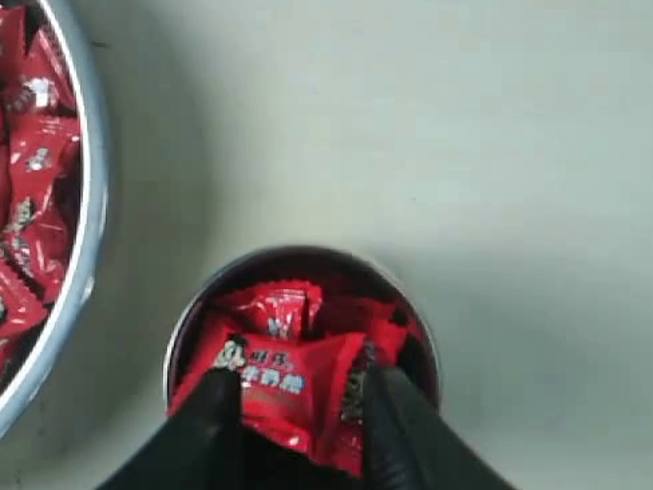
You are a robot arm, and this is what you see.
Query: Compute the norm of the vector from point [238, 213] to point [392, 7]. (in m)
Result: 0.093 meters.
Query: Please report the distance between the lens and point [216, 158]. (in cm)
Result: 23.7 centimeters.
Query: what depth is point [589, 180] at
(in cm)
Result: 23.6 centimeters.
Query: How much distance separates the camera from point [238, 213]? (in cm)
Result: 23.6 centimeters.
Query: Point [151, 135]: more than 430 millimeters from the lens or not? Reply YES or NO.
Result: NO.
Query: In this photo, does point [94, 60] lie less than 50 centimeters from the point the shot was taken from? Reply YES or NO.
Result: YES.
